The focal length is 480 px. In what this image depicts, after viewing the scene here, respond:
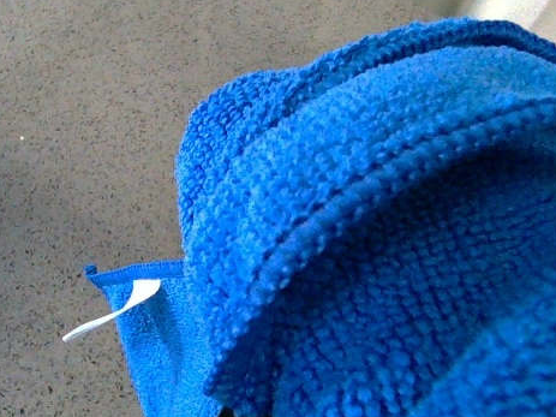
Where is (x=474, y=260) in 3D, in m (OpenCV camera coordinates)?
(0.026, 0.007, 0.065)

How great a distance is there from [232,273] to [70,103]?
330mm

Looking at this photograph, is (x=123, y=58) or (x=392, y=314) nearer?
(x=392, y=314)

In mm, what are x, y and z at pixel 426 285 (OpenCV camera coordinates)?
(19, 10, 64)

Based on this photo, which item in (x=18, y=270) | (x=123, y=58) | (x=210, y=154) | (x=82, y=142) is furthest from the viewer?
(x=123, y=58)

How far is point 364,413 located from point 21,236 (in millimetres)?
297

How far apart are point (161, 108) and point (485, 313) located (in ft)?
1.06

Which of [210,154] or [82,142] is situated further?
[82,142]

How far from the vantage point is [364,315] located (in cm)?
6.3

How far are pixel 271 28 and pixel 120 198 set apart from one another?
0.19 metres

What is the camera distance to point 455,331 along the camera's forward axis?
0.201ft

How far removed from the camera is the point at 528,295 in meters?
0.06

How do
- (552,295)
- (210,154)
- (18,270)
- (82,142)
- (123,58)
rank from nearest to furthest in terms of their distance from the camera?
(552,295) → (210,154) → (18,270) → (82,142) → (123,58)

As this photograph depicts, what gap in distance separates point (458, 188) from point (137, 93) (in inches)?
12.85

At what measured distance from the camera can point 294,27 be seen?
0.40 meters

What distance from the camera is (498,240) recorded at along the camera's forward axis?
66 millimetres

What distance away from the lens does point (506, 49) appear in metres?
0.08

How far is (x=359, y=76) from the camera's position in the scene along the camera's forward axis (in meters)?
0.07

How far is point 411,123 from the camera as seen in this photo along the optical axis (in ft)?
0.21

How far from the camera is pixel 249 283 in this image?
0.06 meters

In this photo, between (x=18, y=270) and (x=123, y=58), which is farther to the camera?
(x=123, y=58)

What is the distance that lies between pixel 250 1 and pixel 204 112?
35.5 cm

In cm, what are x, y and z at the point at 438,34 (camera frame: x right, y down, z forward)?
(2.7, -3.0, 8.3)
